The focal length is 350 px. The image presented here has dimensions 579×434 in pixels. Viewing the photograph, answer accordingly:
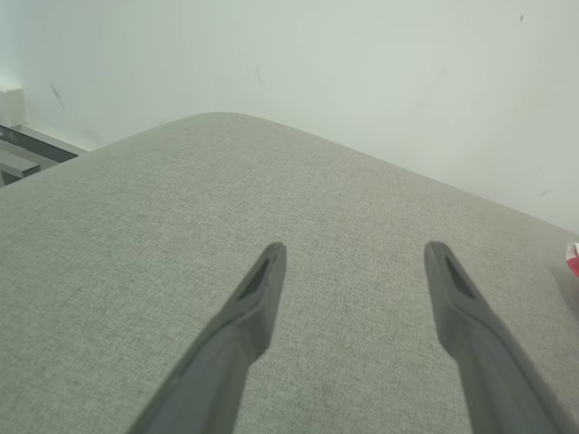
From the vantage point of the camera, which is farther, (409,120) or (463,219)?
(409,120)

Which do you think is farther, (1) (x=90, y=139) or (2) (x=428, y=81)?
(1) (x=90, y=139)

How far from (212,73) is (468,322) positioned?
0.744 meters

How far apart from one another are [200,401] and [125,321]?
18.0cm

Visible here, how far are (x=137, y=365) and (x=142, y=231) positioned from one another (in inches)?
4.40

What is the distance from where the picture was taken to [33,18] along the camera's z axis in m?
0.819

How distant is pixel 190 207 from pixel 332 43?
455 millimetres

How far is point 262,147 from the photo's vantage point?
44.4 centimetres

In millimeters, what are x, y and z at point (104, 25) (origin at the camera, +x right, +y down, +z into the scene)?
(-357, -375, 767)

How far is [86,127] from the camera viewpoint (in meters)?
0.895

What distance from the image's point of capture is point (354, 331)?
22.5 cm

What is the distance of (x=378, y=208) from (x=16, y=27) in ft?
3.011

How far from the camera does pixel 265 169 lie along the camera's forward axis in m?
0.387

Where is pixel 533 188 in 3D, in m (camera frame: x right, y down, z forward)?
(0.459, -0.057, 0.588)

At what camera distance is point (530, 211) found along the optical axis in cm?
60.7

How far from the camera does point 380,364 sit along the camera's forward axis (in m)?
0.208

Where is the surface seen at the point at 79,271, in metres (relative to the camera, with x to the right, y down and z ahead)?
(-0.135, 0.037, 0.248)

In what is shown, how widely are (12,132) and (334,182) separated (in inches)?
35.55

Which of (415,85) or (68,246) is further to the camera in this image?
(415,85)

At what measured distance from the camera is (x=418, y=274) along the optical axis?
0.901 ft

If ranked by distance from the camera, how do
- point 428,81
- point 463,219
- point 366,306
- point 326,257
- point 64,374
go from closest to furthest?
point 64,374
point 366,306
point 326,257
point 463,219
point 428,81

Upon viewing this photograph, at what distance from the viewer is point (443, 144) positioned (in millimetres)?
618

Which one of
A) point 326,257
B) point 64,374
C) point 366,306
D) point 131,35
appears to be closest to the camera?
point 64,374
